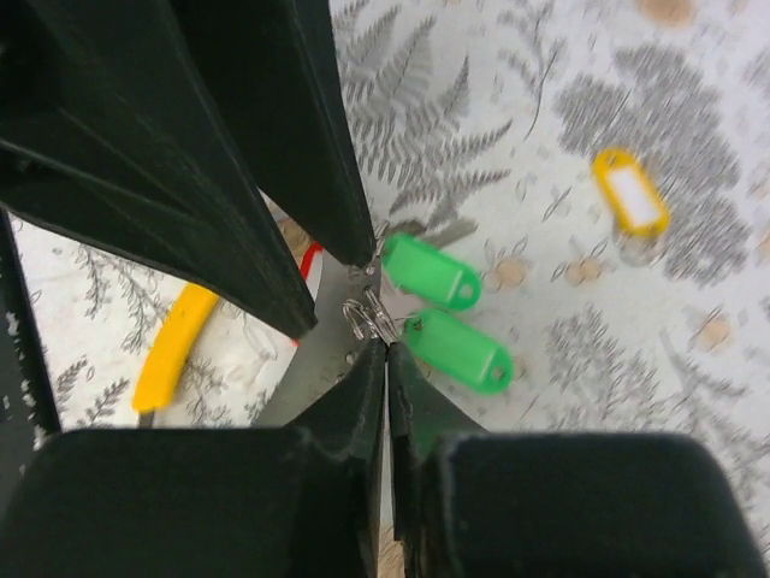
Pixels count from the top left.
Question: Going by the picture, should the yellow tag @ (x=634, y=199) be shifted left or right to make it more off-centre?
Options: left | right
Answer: right

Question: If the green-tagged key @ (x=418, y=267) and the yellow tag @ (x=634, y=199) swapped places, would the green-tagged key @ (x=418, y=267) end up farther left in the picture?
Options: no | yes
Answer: no

